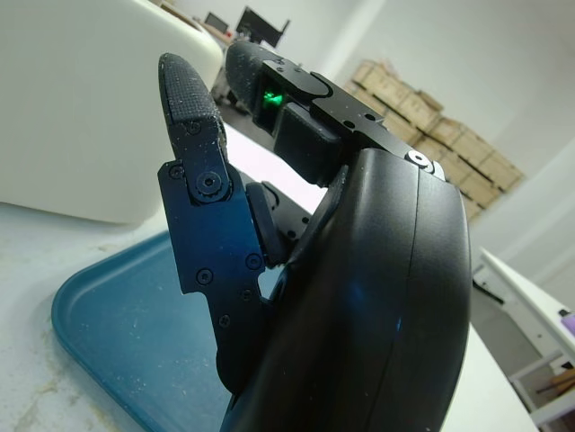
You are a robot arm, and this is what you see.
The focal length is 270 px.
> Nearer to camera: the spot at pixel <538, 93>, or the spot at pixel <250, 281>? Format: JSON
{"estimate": "spot at pixel <250, 281>"}
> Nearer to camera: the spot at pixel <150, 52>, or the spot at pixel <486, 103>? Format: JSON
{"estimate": "spot at pixel <150, 52>"}
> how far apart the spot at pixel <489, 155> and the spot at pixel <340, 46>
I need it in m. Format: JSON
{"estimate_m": 1.86}
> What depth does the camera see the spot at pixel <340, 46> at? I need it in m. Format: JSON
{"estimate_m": 2.79}
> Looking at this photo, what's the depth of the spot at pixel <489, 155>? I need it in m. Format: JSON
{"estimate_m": 2.65}
